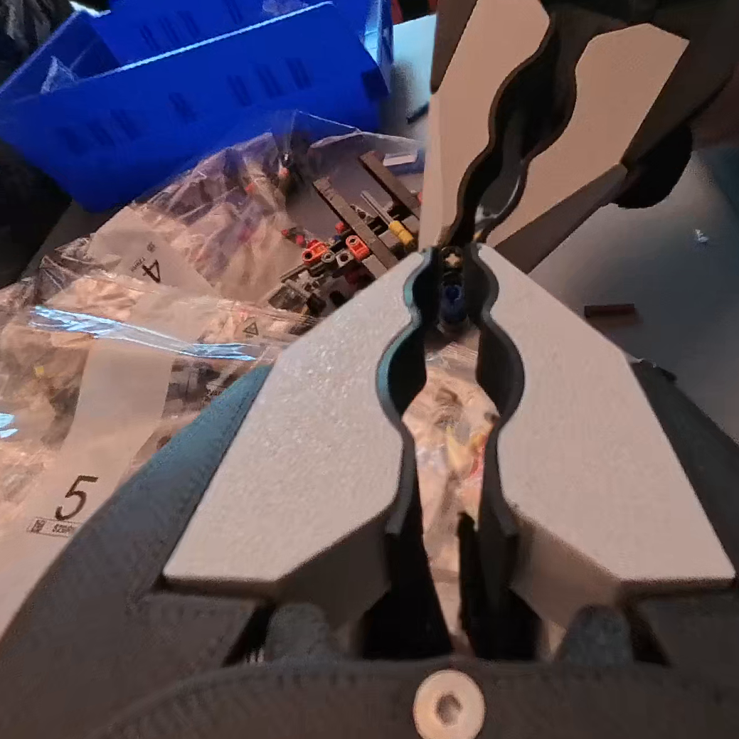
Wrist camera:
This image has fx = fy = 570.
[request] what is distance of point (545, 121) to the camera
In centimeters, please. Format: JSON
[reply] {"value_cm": 17.7}
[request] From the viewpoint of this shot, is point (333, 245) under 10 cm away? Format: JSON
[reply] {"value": false}
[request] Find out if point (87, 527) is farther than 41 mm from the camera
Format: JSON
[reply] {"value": true}
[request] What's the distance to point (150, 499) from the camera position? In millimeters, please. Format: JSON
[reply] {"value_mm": 79}
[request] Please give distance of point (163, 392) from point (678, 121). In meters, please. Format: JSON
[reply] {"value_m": 0.249}
